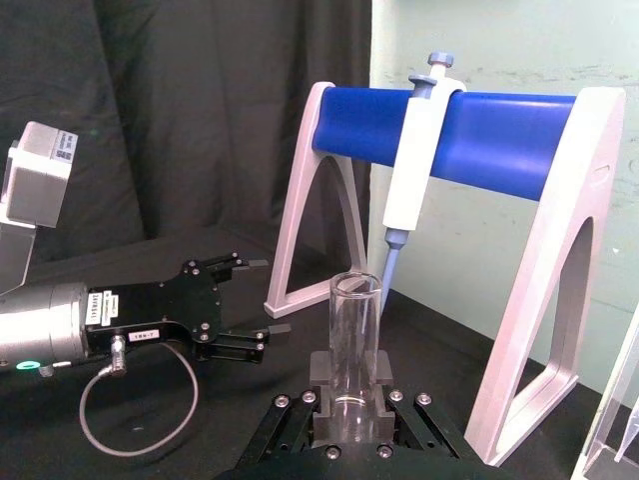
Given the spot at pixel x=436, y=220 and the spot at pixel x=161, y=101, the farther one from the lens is the spot at pixel x=436, y=220.
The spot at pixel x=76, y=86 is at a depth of 22.1 inches.
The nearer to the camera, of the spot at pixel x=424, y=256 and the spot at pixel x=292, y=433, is the spot at pixel x=292, y=433.
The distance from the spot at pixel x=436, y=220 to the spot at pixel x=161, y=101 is 22.4 inches.
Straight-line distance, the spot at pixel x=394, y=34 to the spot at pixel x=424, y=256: 18.2 inches.
